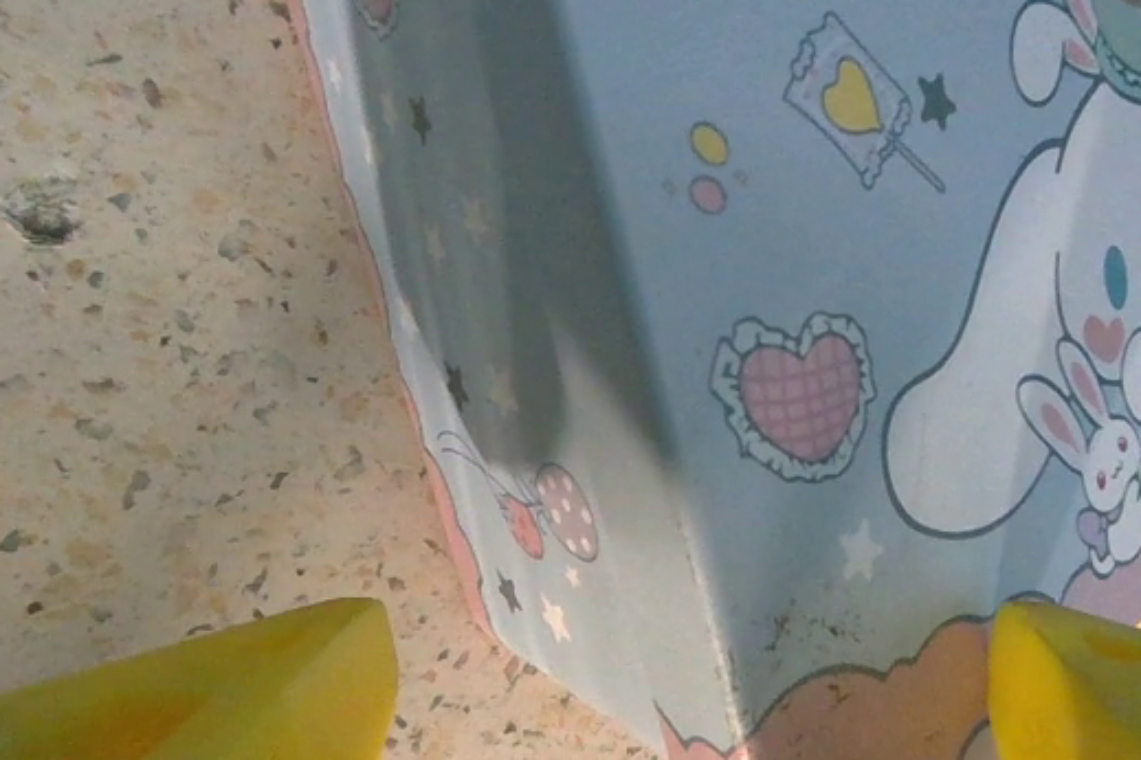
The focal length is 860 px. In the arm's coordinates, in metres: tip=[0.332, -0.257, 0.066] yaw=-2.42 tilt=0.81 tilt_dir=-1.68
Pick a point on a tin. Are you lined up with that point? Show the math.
Tin: at (851, 247)
Going straight down, the gripper lands at: (686, 646)
Error right in the picture ≈ 0.004 m
Error up in the picture ≈ 0.042 m
Picture right, in the arm's axes = (cos(yaw), sin(yaw)) = (cos(-2.42), sin(-2.42)) = (-0.751, -0.661)
Picture up, in the arm's axes = (-sin(yaw), cos(yaw)) = (0.661, -0.751)
Move = error right · picture right + error up · picture up = 0.004 · (-0.751, -0.661) + 0.042 · (0.661, -0.751) = (0.025, -0.034) m
Goal = tip + move = (0.332, -0.257) + (0.025, -0.034) = (0.357, -0.291) m
Distance to move = √(0.025² + (-0.034)²) = 0.042 m
Lined up (within 0.02 m)? 0.042 ≥ 0.02, so no
